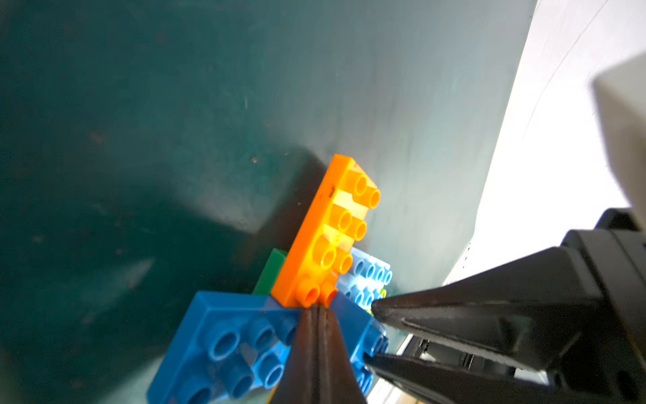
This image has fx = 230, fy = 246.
Seen from the camera, the spot at (210, 314) lies at a depth of 67 mm.
The z-distance from the camera to the spot at (388, 31) is 121 mm.
Weighing the spot at (324, 171) against the spot at (383, 279) for camera distance, the nearer is the spot at (324, 171).
The spot at (202, 280) lies at roughly 81 mm from the camera.
